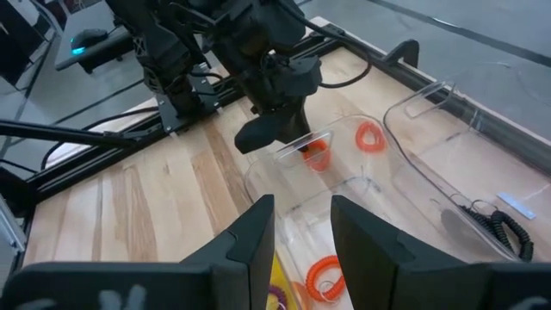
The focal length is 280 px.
The width of the orange coil near (370, 127) is 4 centimetres.
Straight-line distance, the black coil near (492, 222) to the orange coil near (370, 127): 21 centimetres.
Depth comparison of the black coil near (492, 222) and the orange coil near (370, 127): the farther is the orange coil.
